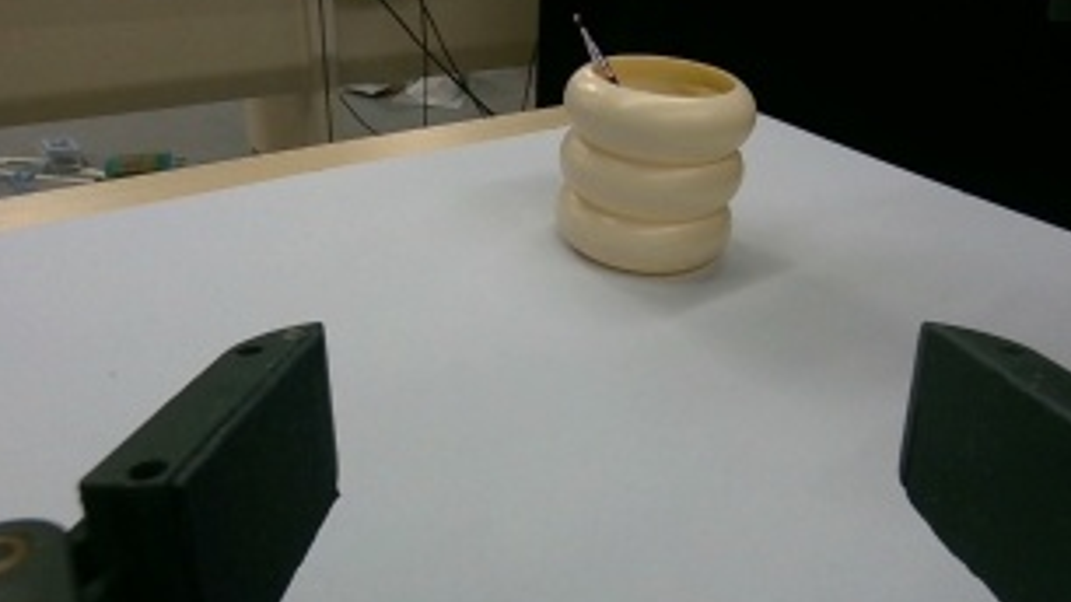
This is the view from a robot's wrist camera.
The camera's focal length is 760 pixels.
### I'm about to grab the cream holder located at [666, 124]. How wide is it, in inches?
4 in

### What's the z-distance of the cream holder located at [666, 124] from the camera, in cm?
37 cm

